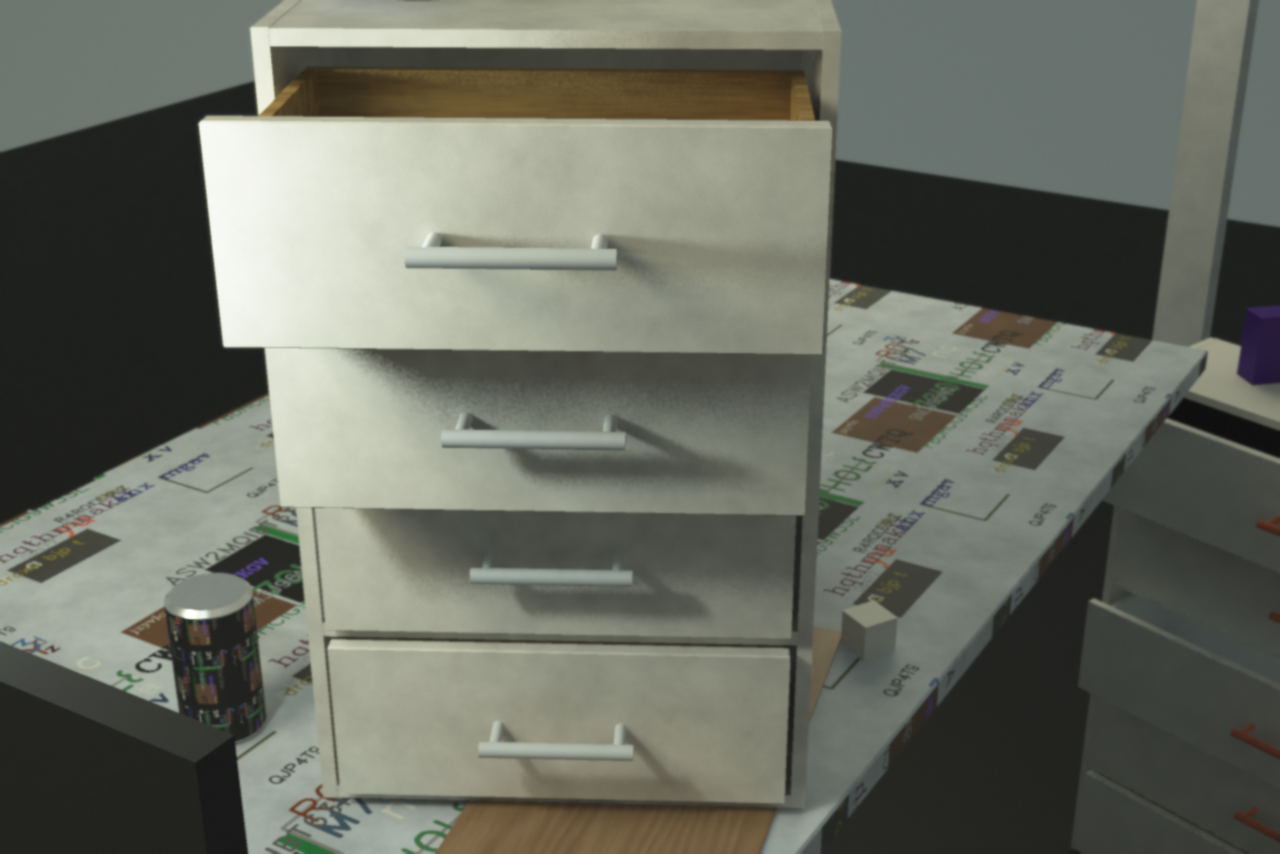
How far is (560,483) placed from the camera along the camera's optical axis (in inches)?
40.89

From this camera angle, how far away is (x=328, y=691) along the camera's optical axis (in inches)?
48.07

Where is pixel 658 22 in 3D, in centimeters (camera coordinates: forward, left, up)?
(104.1, -1.1, 24.7)

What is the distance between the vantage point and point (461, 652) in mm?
1188

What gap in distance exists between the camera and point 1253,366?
7.130ft

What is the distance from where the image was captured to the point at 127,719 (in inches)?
25.00

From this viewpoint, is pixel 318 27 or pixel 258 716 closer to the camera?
pixel 318 27

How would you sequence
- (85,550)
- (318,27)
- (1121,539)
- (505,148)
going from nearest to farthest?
(505,148) < (318,27) < (85,550) < (1121,539)

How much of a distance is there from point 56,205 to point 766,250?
5074 mm

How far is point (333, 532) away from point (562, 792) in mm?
259

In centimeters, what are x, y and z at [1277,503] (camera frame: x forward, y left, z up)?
(201.8, -75.5, -9.1)

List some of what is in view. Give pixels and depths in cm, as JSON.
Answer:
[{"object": "can", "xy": [216, 653], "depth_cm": 128.3}]

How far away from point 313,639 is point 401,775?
122 millimetres

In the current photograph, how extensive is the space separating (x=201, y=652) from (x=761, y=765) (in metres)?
0.427

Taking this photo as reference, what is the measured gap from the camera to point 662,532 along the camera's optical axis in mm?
1143

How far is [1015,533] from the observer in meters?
1.641

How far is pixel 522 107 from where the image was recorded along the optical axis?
1.093m

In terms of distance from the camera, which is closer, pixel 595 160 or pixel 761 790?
pixel 595 160
